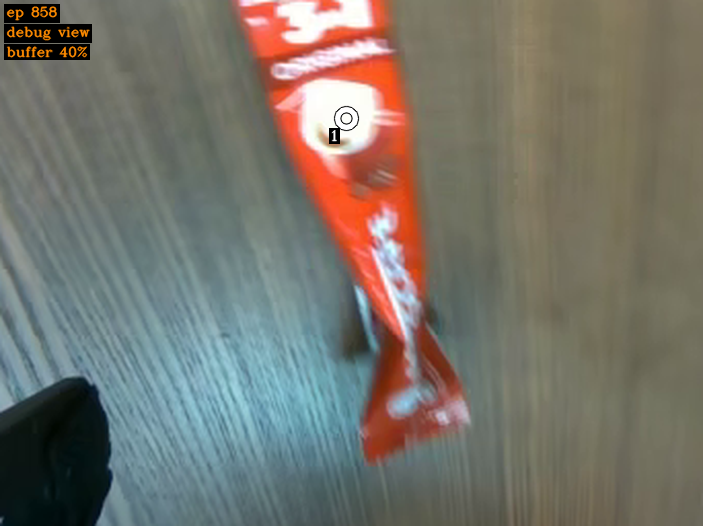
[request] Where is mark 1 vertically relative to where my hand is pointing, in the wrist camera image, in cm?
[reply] up: 1.4
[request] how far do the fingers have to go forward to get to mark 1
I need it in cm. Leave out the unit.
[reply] 8.3
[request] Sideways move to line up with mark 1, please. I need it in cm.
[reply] left: 2.2
